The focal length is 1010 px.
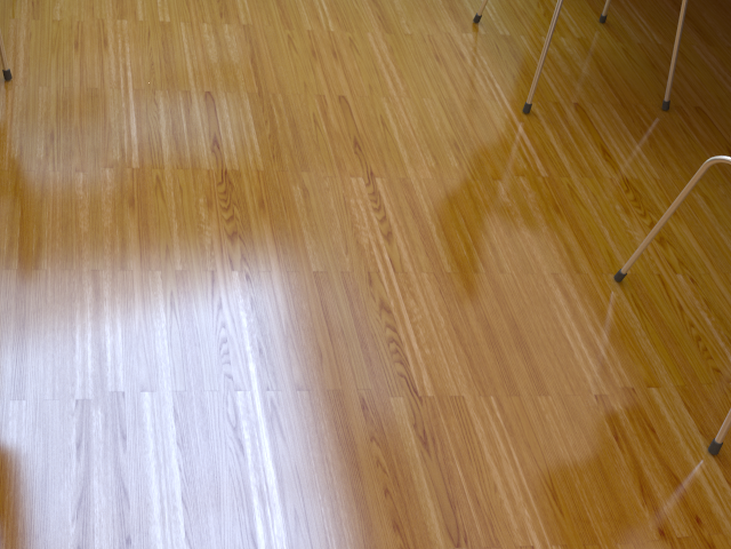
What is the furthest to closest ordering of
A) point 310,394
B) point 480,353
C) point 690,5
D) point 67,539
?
point 690,5 → point 480,353 → point 310,394 → point 67,539

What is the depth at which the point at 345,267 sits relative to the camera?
195 centimetres

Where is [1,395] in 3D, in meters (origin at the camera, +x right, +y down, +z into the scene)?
(-0.59, 0.20, 1.62)

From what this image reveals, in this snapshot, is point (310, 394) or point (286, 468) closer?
point (286, 468)

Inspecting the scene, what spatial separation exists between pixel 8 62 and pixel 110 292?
789 mm

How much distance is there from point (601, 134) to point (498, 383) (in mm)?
853

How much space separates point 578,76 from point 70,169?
1285 mm

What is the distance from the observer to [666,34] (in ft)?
9.11

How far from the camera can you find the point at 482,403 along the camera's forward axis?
1754 millimetres

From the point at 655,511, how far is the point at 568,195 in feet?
2.57

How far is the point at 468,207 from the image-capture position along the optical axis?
6.99 ft

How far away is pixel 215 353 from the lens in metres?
1.75

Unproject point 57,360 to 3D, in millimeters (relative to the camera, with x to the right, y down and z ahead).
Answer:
(-519, 146, 1687)

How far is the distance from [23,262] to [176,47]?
80 cm

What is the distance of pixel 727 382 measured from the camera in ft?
6.14

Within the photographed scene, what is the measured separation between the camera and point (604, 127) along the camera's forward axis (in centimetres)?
241

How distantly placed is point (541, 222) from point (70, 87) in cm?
109

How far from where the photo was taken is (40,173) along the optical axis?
6.64 ft

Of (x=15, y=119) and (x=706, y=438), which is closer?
(x=706, y=438)

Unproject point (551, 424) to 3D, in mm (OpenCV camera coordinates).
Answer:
(312, 253, 1742)

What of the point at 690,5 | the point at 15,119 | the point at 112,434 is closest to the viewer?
the point at 112,434

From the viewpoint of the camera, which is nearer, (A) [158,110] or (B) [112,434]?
(B) [112,434]

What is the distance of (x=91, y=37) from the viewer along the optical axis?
240 centimetres
